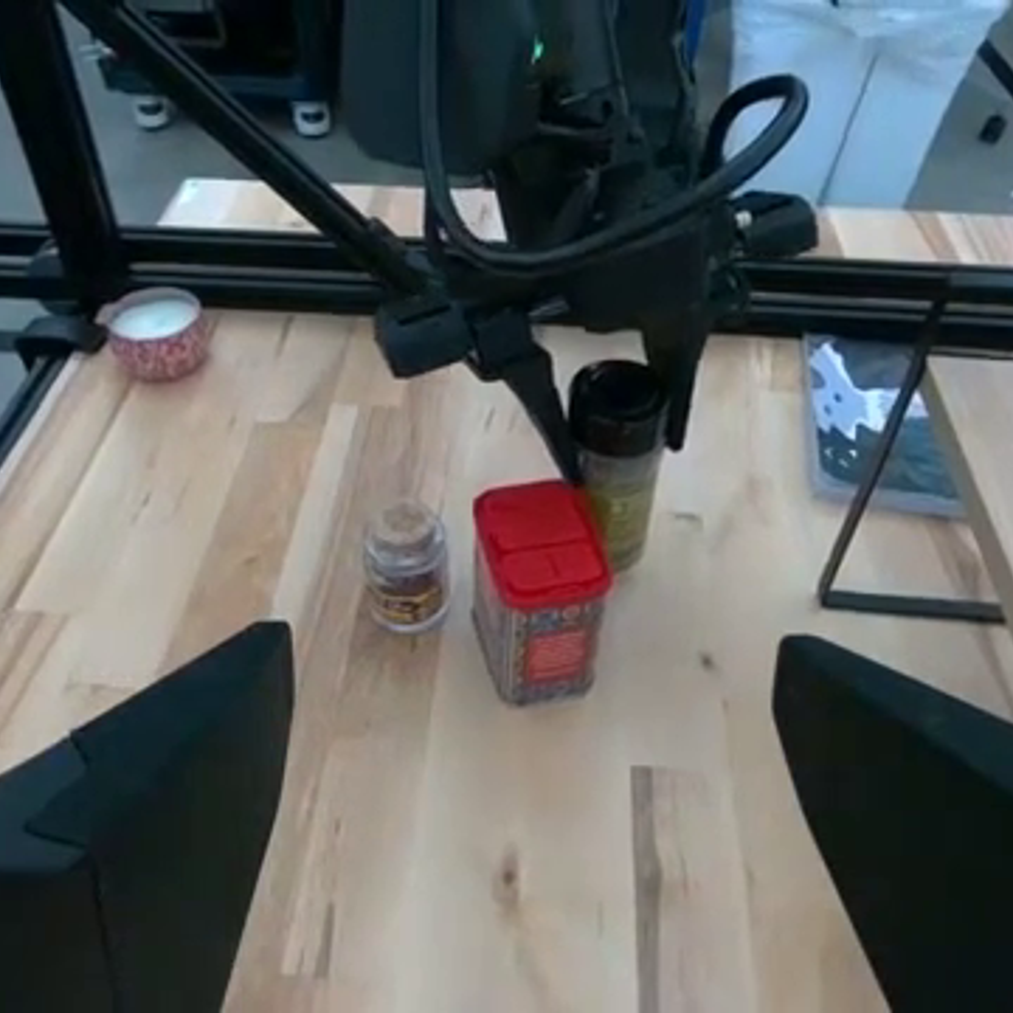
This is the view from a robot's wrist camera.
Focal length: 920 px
what's the camera-frame offset from the small pink-rimmed dish located at 158,325 to the lid located at 536,524 (left/right, up/down, forward/back)?
Answer: 22.1 cm right / 12.4 cm down / 18.8 cm back
The small pink-rimmed dish located at 158,325 is where the jar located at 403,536 has to end up. Which way does it move, left or right?
Answer: Left
The lid wider than 10 cm?
Answer: Nope
Would the gripper, opening to 5 cm, be too small for the small pink-rimmed dish located at 158,325?
Answer: Yep
To head to the small pink-rimmed dish located at 158,325, should the jar move down or up in the image?
Answer: Up
Is the 8 cm finger gap too small to fit the jar?
Answer: Nope
